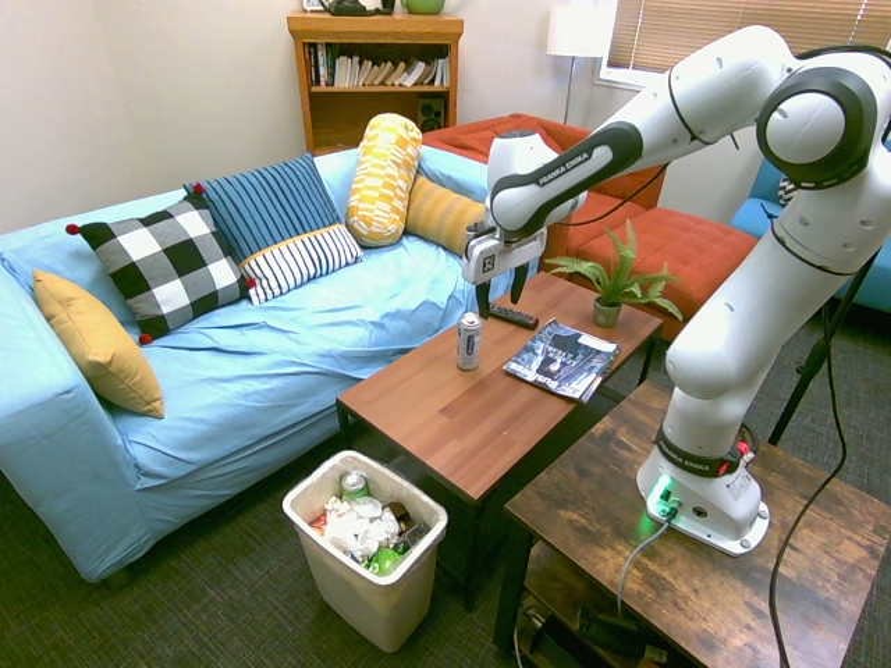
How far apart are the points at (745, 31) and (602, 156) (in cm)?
19.9
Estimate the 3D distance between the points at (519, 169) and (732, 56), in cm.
35.4
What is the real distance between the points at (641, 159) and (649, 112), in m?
0.057
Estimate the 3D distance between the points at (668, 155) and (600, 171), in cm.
8.7
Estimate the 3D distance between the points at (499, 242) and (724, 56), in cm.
45.2
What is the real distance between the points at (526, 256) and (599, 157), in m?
0.350
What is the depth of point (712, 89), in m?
0.641
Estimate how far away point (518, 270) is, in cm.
109.1
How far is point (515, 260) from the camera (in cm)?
104.7
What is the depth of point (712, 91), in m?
0.641
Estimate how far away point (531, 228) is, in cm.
83.2
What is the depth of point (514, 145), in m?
0.890
